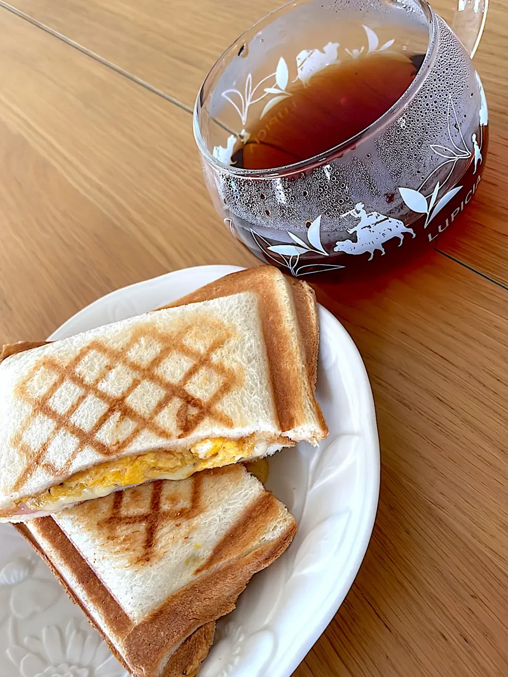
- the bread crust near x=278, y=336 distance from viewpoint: 29.6cm
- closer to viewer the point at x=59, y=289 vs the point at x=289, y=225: The point at x=289, y=225
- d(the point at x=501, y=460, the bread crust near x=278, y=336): 8.4cm
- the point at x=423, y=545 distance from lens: 25.6cm
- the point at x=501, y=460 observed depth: 25.8cm
